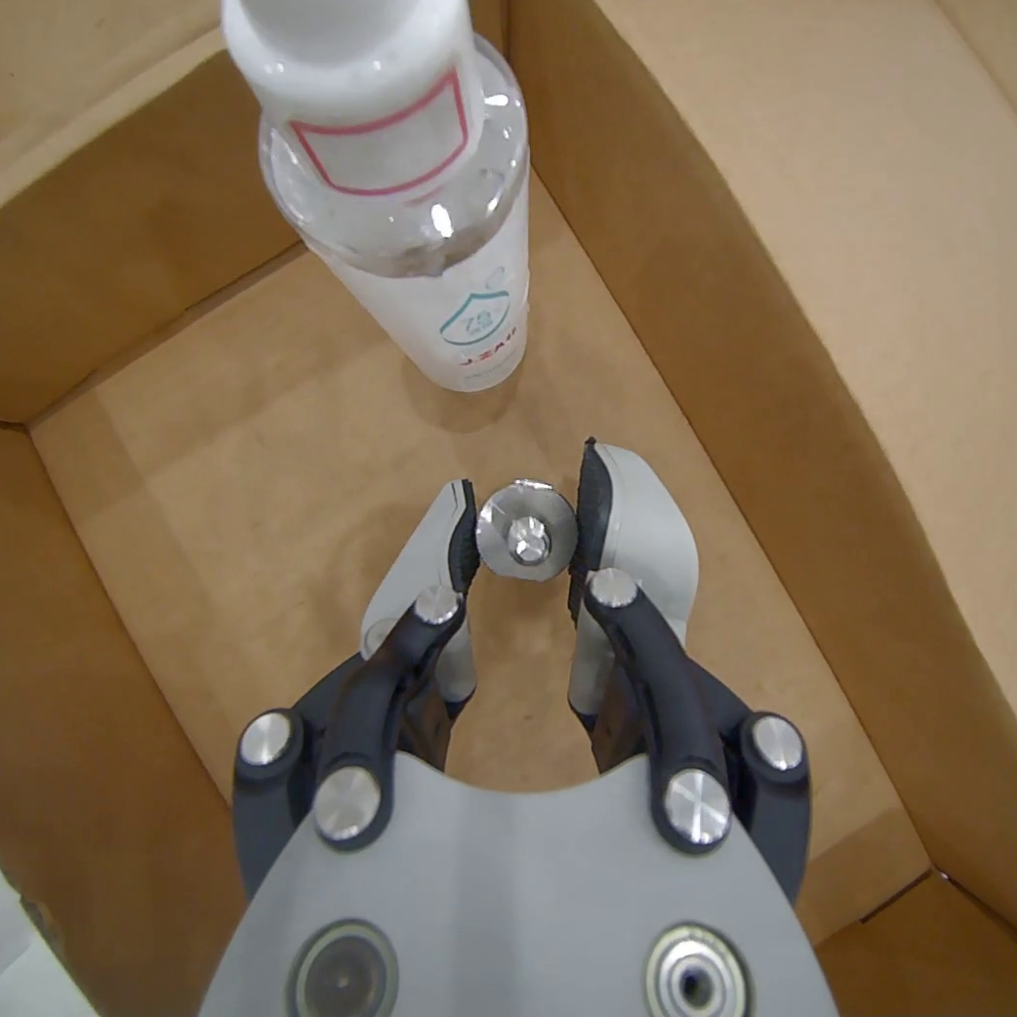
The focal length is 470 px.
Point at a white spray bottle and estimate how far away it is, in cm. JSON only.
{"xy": [391, 124], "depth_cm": 5.1}
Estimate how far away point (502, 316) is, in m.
0.105
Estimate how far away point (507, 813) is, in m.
0.056
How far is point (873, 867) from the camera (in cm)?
15.5
